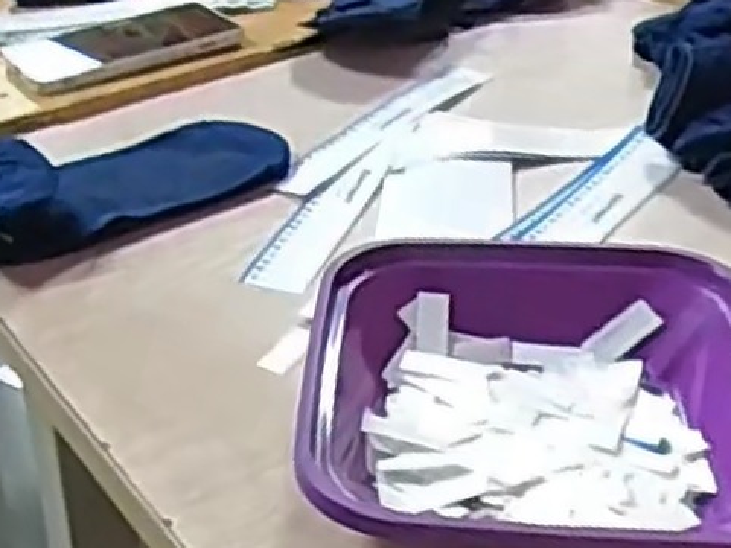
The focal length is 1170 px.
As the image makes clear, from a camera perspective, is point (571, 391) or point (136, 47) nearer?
point (571, 391)

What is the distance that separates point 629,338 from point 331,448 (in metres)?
0.157

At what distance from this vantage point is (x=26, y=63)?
804mm

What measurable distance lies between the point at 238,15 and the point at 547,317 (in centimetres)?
43.7

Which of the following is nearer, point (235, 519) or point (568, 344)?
point (235, 519)

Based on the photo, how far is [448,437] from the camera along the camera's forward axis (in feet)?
1.562

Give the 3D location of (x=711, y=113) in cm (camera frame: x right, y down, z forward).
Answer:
(19.4, -9.1, 67.4)

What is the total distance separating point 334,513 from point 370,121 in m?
0.367

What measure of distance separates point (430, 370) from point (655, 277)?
0.361 ft

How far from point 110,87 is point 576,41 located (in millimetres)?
348

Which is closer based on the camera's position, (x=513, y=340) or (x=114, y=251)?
(x=513, y=340)

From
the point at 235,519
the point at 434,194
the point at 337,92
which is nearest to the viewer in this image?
the point at 235,519

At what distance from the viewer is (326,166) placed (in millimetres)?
685

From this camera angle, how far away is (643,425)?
48.6 cm

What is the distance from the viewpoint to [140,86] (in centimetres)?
78.9

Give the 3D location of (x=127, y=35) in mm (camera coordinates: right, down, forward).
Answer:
(-176, -177, 845)

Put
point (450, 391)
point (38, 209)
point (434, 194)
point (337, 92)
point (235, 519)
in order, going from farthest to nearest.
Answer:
point (337, 92) → point (434, 194) → point (38, 209) → point (450, 391) → point (235, 519)

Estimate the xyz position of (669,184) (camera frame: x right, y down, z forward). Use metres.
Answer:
(0.170, -0.051, 0.674)

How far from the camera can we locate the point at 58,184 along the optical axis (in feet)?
1.974

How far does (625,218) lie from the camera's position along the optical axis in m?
0.643

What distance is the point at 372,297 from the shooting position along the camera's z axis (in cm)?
52.1

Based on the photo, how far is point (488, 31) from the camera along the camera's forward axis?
896 millimetres

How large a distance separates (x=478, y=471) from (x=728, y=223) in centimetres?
25.9
